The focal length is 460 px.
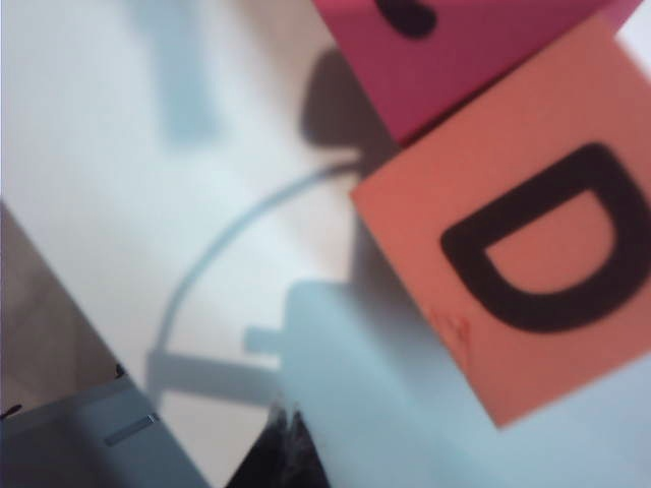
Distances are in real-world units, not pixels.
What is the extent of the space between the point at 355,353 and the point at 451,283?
0.064 metres

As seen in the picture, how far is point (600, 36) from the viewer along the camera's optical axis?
0.243ft

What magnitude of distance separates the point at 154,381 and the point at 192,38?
11.7 cm

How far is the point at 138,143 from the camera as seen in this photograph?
15.9 centimetres

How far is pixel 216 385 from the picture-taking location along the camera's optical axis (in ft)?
0.509

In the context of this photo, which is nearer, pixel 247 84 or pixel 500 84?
pixel 500 84

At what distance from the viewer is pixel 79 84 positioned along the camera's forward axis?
165mm

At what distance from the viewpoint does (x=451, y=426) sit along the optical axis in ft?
0.438

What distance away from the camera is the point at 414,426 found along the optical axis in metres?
0.137

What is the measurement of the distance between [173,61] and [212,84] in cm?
1.7

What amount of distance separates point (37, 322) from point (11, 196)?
1149 millimetres

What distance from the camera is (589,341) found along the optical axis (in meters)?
0.077

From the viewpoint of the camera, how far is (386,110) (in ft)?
0.284

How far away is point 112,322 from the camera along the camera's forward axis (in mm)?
166

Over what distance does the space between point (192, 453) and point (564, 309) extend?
0.133 metres

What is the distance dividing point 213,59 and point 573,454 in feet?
0.516

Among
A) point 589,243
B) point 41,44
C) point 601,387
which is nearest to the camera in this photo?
point 589,243

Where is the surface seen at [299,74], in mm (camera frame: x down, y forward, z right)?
(-51, 142, -10)

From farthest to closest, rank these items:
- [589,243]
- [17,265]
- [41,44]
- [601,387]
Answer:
[17,265] → [41,44] → [601,387] → [589,243]

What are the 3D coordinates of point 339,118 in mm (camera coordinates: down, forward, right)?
(-37, 139, 2)

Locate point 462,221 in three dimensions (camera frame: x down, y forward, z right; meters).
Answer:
(-0.004, 0.083, 0.023)

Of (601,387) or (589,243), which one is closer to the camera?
(589,243)

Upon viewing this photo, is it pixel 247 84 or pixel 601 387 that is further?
pixel 247 84
